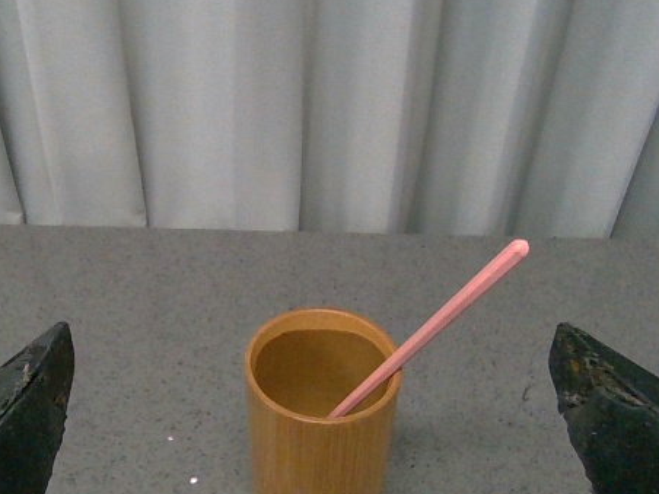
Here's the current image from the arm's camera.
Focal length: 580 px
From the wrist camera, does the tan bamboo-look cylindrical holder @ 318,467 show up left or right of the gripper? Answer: right
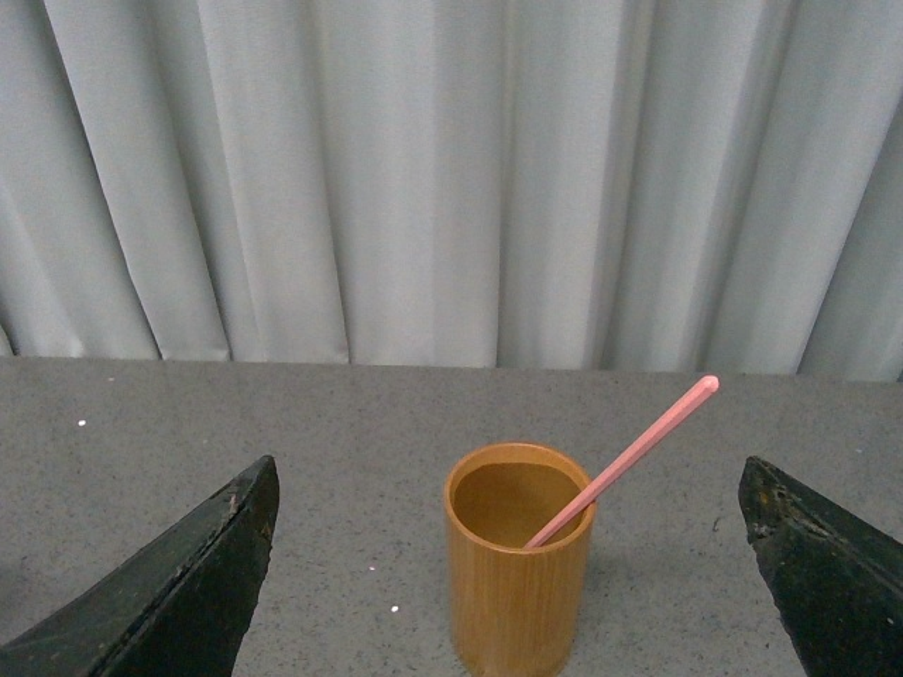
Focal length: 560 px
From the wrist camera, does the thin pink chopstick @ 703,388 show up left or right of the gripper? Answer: right
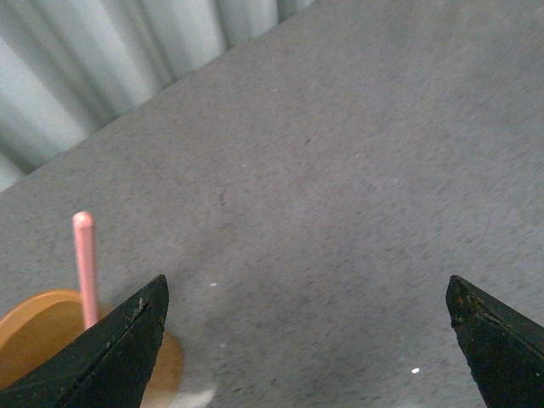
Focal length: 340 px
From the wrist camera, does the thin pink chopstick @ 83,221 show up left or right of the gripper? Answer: left
